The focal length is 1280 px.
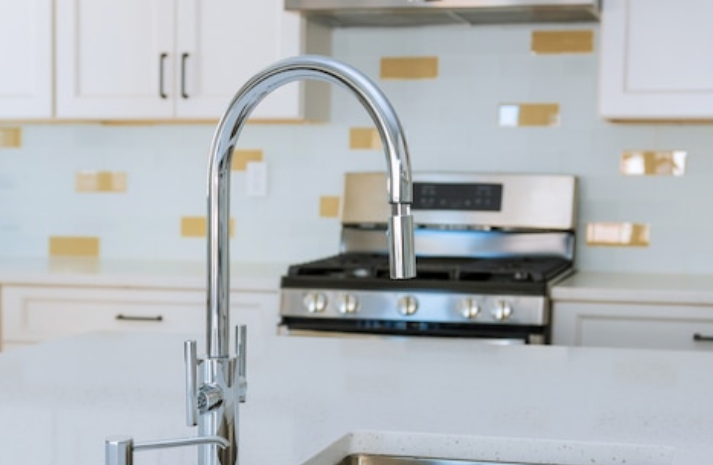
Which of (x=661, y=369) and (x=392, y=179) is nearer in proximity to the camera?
(x=392, y=179)

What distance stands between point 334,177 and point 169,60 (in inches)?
26.8

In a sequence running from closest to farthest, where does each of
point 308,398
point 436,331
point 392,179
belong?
point 392,179, point 308,398, point 436,331

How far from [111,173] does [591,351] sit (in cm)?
253

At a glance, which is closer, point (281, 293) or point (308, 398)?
point (308, 398)

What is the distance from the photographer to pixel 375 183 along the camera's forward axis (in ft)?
13.8

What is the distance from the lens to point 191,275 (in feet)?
12.6

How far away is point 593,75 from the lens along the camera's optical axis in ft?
13.5

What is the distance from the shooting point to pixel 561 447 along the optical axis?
1.53 m

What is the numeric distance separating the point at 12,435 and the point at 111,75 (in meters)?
2.67

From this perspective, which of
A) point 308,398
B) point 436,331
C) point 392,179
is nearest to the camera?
point 392,179

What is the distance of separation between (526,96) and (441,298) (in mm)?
906

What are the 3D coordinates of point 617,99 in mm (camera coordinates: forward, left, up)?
(3701, -748, 379)

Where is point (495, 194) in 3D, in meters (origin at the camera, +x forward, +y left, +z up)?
(4.11, -0.44, 0.12)

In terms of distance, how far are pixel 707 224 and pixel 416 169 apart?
94 cm

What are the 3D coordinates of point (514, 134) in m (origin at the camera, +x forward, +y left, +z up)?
(4.16, -0.51, 0.31)

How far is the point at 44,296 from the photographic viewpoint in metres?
3.90

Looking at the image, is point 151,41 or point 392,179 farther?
point 151,41

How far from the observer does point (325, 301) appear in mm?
3619

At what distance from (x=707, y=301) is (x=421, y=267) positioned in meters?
0.84

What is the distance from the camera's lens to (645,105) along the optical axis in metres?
3.69

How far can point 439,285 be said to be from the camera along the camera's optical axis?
3.57 meters

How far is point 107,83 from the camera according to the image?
4.07 metres
